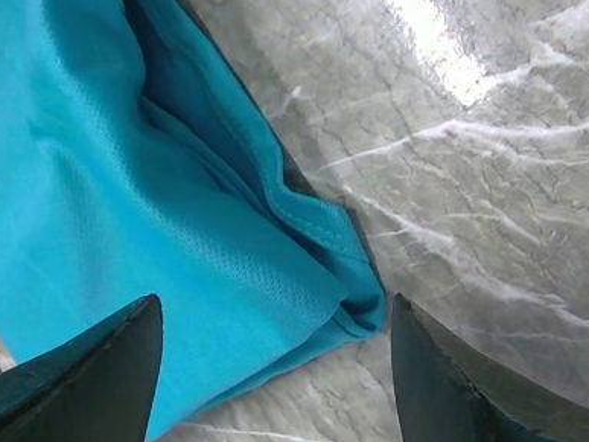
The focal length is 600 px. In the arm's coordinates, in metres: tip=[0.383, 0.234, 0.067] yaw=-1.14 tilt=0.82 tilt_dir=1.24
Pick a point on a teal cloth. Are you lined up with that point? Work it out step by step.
Teal cloth: at (102, 163)
Going straight down, the gripper lands at: (380, 251)
Gap right in the picture ≈ -0.061 m
Gap up in the picture ≈ 0.029 m
Picture right, in the arm's axes = (cos(yaw), sin(yaw)) = (cos(-1.14), sin(-1.14)) = (0.418, -0.909)
Picture up, in the arm's axes = (-sin(yaw), cos(yaw)) = (0.909, 0.418)
Move = gap right × picture right + gap up × picture up = -0.061 × (0.418, -0.909) + 0.029 × (0.909, 0.418) = (0.001, 0.068) m
Goal = tip + move = (0.383, 0.234) + (0.001, 0.068) = (0.384, 0.302) m
Distance to move = √(0.001² + 0.068²) = 0.068 m
Lined up (within 0.02 m)? 0.068 ≥ 0.02, so no
